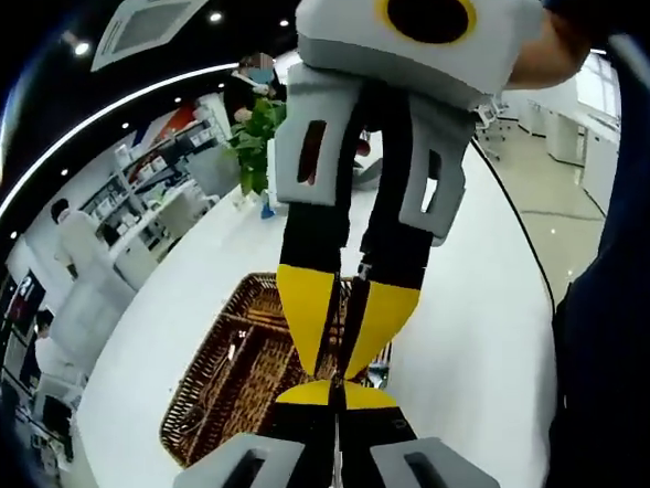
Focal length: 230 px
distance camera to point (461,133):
79 millimeters
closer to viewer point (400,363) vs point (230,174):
point (400,363)
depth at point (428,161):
82 millimeters
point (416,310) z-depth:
291 millimeters
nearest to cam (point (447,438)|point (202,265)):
point (447,438)
